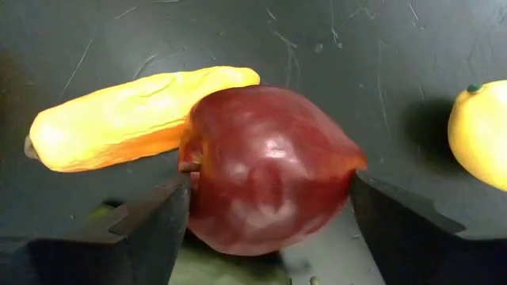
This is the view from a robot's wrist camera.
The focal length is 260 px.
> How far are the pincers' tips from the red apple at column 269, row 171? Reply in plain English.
Straight-line range from the fingertips to the red apple at column 269, row 171: 1.8 centimeters.
